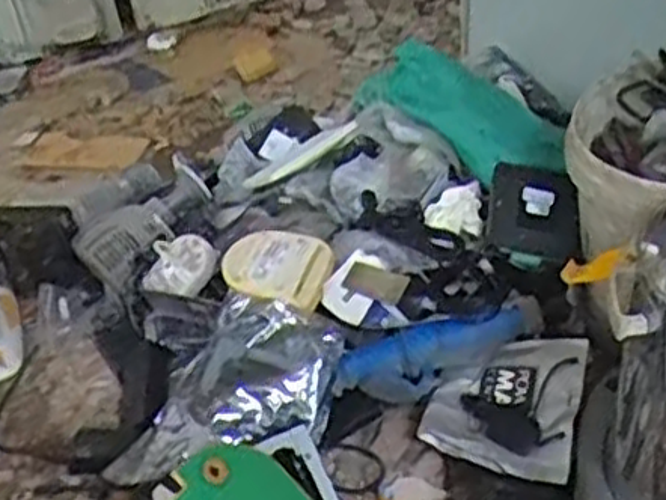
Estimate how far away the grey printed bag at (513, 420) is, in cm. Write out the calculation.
Opposite edges: (423, 411), (578, 411)
True span ≈ 19.7 cm
Span in pixels = 578 − 423 = 155 px
Focal length ≈ 920 px
Distance = focal length × true span ÷ span in pixels = 920 × 19.7 ÷ 155 = 116.9 cm
